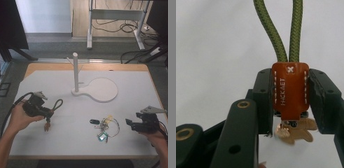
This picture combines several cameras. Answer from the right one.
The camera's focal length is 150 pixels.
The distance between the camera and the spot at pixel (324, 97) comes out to 7.4 centimetres.
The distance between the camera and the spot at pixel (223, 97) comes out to 18.8 centimetres.
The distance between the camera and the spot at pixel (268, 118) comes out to 7.9 centimetres.
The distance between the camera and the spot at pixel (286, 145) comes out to 17.5 centimetres.
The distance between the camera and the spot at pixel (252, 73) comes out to 19.3 centimetres.
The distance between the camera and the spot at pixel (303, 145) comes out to 17.5 centimetres.
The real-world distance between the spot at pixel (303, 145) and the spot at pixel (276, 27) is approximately 15.6 centimetres.
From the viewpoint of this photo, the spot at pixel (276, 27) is 20.5 centimetres away.
